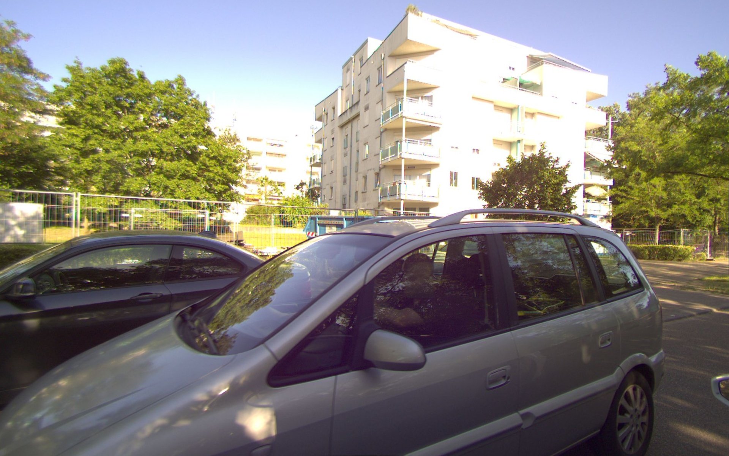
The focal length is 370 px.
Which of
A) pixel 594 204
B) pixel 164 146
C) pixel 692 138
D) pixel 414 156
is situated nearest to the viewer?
pixel 692 138

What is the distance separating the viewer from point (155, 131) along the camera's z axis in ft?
71.5

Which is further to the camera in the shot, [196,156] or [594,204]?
[594,204]

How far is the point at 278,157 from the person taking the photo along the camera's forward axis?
77535mm

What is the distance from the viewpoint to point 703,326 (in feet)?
21.7

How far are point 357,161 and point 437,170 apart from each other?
8535mm

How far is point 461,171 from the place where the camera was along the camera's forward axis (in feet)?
93.8

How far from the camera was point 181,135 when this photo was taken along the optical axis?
25.8 metres

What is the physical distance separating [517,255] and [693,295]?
10.8 m

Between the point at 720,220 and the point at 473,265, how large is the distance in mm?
50601

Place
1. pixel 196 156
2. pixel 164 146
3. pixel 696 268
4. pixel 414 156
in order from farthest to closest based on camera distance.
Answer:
pixel 414 156 → pixel 196 156 → pixel 164 146 → pixel 696 268

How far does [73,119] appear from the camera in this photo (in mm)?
23260

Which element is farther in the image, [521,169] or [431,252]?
[521,169]

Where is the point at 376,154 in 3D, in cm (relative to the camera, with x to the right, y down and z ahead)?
(78, -588, 3011)

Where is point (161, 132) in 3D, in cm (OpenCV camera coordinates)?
(-1159, -535, 2109)

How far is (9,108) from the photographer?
18.4 m

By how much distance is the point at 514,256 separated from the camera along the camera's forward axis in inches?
96.4

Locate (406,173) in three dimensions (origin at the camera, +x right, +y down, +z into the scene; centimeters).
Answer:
(303, -428, 2891)

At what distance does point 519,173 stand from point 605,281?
15.5 metres

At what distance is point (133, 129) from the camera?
68.1 ft

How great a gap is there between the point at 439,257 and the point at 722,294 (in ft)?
40.8

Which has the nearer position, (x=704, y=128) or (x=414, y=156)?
(x=704, y=128)

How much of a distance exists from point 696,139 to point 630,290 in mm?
20847
